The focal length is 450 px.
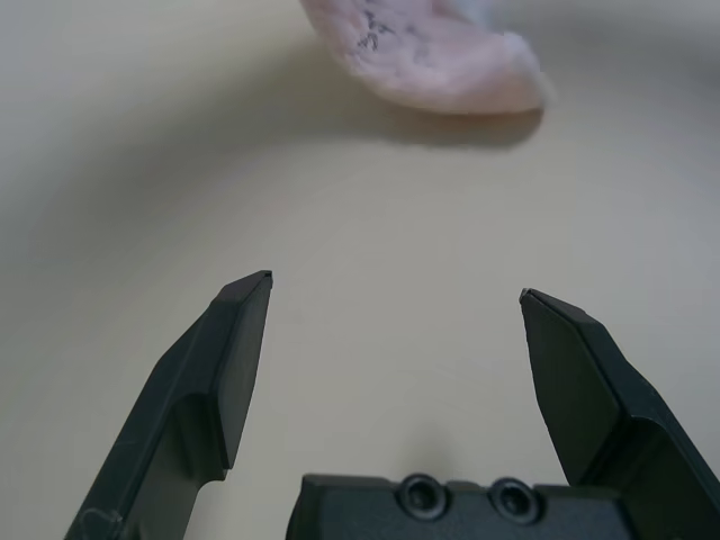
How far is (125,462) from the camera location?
65 millimetres

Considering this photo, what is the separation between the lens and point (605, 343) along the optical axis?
0.09 meters

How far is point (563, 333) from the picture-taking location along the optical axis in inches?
3.96

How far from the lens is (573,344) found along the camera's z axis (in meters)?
0.10

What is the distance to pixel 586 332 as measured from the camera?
0.10 m

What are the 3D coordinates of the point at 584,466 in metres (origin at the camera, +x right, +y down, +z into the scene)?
(0.045, 0.039, 0.088)

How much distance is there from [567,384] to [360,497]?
0.06 m

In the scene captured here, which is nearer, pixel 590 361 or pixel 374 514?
pixel 374 514

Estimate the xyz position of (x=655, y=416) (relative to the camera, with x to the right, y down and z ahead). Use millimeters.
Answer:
(51, 25, 76)

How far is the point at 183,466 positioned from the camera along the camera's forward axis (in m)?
0.08

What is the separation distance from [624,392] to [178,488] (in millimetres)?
81

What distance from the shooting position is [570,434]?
9.4 centimetres

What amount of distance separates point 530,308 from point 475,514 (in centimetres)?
7.0

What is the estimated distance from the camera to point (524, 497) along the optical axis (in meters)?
0.06

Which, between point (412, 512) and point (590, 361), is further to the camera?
point (590, 361)

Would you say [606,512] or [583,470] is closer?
[606,512]

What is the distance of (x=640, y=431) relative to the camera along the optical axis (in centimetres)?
7.7

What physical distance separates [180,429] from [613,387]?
0.258ft

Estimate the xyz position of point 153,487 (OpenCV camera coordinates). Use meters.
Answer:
(-0.031, 0.032, 0.066)

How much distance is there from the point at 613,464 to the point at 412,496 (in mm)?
46
